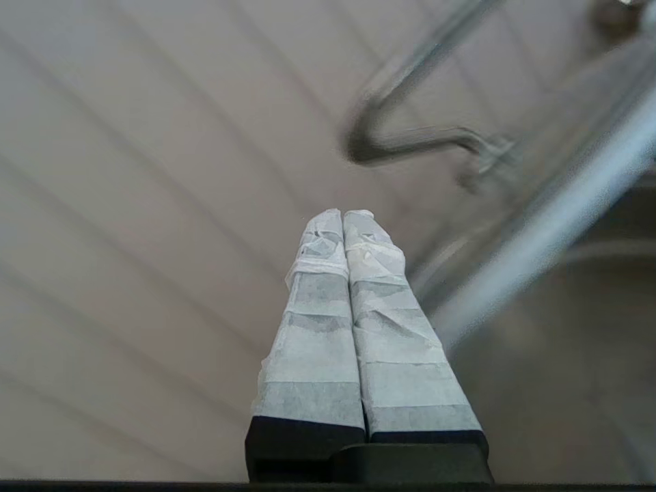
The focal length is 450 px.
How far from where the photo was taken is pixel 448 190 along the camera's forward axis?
20.37 inches

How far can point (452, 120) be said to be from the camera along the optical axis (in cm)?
49.1

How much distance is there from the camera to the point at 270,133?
16.08 inches

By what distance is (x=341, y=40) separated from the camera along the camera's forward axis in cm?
41.1

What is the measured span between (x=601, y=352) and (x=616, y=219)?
109 millimetres

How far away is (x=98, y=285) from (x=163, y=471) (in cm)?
22.8

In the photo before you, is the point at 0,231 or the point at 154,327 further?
the point at 154,327

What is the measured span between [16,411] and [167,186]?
247mm

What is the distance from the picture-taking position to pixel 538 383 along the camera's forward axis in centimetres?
39.3

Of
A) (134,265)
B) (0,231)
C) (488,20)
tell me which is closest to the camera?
(0,231)

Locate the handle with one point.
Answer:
(406, 137)

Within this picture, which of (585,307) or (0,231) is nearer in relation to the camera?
(0,231)

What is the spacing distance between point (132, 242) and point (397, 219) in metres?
0.275

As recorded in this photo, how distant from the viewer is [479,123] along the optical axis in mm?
508

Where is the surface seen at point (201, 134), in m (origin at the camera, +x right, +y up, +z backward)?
(-0.110, 0.096, -0.382)

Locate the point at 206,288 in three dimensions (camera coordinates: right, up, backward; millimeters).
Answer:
(-119, -41, -429)

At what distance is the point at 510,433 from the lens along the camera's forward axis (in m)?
0.386

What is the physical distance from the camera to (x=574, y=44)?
20.64 inches
